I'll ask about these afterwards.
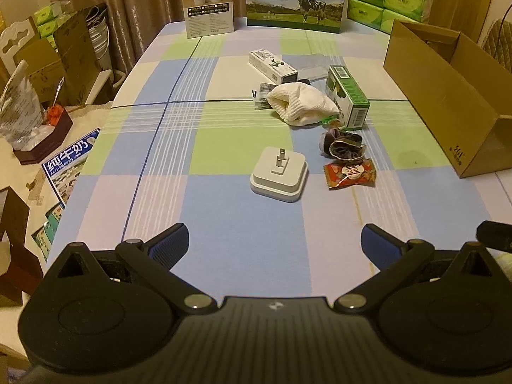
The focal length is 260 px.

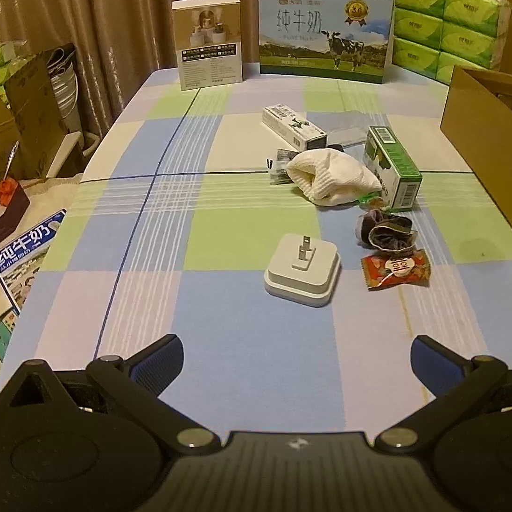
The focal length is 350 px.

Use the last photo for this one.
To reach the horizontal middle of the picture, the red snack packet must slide left.
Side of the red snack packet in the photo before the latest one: right.
